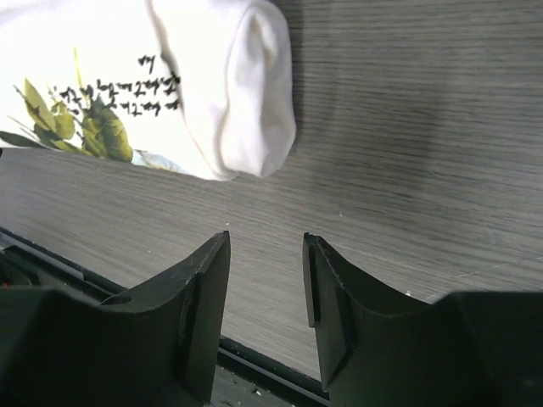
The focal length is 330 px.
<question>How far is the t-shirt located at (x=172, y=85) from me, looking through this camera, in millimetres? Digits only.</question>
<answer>137</answer>
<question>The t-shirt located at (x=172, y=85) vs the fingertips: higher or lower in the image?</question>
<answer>higher</answer>
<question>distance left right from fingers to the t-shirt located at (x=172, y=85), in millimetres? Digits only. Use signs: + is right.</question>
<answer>-39</answer>
